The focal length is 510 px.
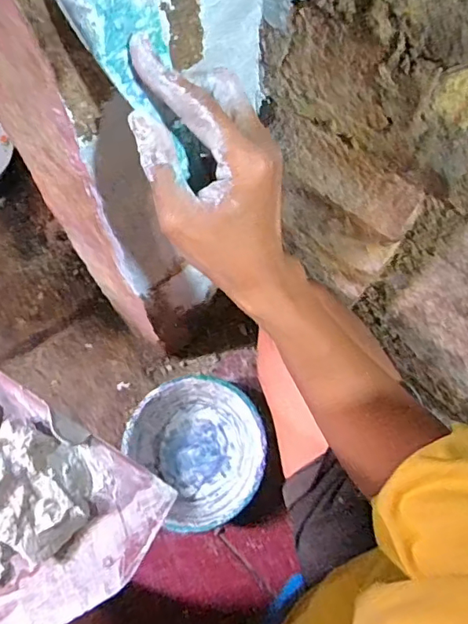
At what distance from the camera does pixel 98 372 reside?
883 millimetres

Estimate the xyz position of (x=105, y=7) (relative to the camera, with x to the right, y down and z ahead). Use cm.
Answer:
(-6.0, -14.2, 22.2)

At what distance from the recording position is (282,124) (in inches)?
18.06

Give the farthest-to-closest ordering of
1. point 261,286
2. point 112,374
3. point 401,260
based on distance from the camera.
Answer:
point 112,374
point 401,260
point 261,286

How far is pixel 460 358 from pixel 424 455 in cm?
36.5

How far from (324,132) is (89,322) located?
63.1 centimetres

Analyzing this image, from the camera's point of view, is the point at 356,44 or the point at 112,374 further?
the point at 112,374

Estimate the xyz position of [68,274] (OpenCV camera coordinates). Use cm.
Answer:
(-31.5, -7.8, 97.9)

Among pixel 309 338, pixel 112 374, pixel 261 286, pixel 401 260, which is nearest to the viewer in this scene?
pixel 261 286

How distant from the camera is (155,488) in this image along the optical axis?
11.79 inches

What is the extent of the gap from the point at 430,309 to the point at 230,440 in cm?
37.3

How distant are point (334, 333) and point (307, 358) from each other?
0.026 m

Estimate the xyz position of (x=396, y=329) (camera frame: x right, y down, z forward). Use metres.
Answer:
(0.231, 0.019, 0.736)

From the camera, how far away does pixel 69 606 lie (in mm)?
289

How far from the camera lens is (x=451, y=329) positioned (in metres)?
0.633

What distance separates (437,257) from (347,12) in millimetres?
304

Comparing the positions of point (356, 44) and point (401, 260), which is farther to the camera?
point (401, 260)

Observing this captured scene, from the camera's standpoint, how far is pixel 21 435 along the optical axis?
301mm

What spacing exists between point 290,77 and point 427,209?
195 mm

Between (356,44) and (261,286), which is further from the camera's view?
(356,44)

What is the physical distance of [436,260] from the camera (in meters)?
0.551

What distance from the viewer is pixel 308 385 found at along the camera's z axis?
1.172 feet

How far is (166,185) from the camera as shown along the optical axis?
262 millimetres
